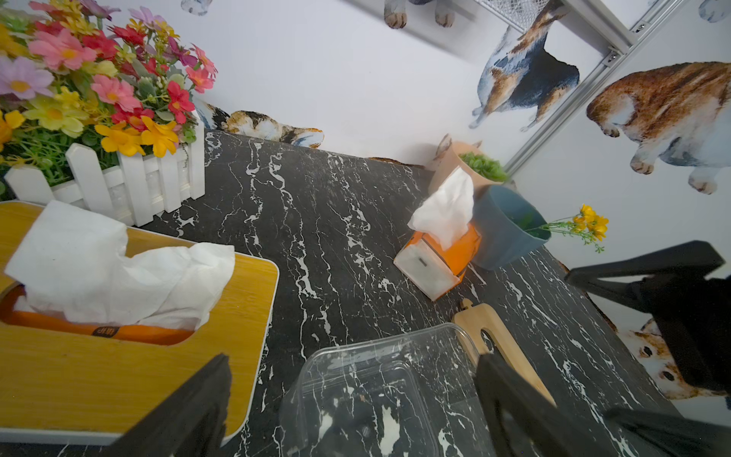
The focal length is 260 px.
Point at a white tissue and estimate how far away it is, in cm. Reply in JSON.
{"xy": [442, 216], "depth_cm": 43.3}
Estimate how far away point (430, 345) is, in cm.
36.8
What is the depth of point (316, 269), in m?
0.372
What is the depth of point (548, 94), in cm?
68.3
